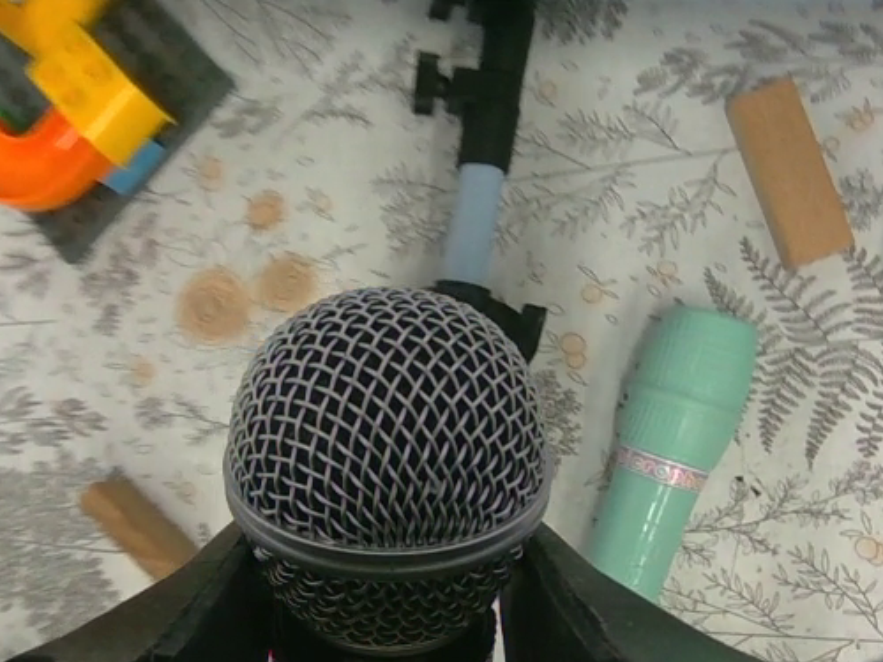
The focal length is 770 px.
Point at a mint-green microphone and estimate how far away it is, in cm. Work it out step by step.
Pixel: (694, 371)
Opposite edges: (620, 425), (711, 467)
Size in the image = √((711 - 620)² + (467 - 425)²) = 100 px
Physical size ≈ 3.8 cm
Depth = focal length × physical size / size in the image = 770 × 3.8 / 100 = 29.3 cm
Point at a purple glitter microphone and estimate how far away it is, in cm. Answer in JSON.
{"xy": [387, 475], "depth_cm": 9.7}
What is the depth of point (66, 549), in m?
0.41
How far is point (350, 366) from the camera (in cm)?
10.1
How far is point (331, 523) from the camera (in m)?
0.10
